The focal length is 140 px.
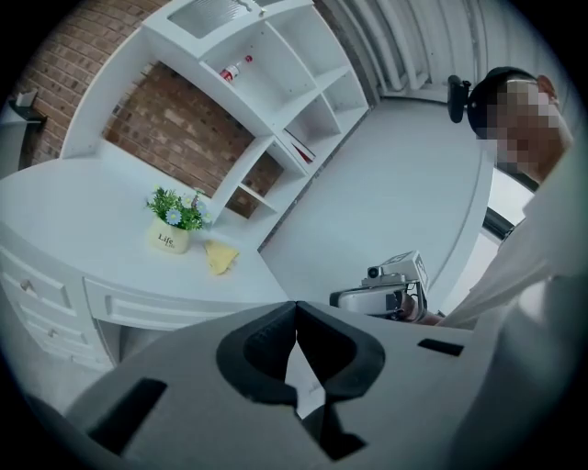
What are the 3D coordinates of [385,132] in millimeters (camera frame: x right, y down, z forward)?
(752, -840, 881)

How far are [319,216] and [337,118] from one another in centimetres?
68.8

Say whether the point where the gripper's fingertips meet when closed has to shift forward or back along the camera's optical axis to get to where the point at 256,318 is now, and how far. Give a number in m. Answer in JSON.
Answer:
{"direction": "back", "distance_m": 0.036}

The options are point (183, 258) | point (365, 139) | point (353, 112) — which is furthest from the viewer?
point (365, 139)

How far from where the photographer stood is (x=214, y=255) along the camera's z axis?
0.42 metres

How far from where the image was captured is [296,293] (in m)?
0.91

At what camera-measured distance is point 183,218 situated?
291 mm

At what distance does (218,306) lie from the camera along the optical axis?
32.5cm

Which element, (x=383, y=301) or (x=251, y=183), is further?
(x=251, y=183)

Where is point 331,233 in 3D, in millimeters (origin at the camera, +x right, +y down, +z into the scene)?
(242, 1, 906)

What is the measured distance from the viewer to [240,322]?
0.221ft

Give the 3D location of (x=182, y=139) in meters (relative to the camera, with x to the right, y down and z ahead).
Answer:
(-0.576, -0.480, 0.514)

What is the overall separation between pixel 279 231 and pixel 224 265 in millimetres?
768

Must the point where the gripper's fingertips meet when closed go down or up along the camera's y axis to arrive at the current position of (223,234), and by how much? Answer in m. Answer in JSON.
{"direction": "up", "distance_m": 0.048}

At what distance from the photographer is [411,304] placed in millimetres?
149

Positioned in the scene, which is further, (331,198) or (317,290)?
(331,198)

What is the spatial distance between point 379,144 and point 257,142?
93.8cm

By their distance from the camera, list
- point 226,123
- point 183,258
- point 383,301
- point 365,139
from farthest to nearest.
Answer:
point 365,139
point 226,123
point 183,258
point 383,301

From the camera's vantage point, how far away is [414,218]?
641 mm

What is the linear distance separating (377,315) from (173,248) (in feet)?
1.53

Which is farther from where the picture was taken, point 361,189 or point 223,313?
point 361,189

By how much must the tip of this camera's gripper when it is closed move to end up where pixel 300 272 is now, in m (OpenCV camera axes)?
(0.034, 0.215, 0.827)

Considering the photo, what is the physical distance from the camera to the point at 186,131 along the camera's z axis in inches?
19.88

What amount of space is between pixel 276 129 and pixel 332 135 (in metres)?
0.41

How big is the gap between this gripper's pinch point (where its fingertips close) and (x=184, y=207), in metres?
0.34

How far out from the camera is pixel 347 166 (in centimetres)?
99.0

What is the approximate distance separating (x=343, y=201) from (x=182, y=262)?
94.0cm
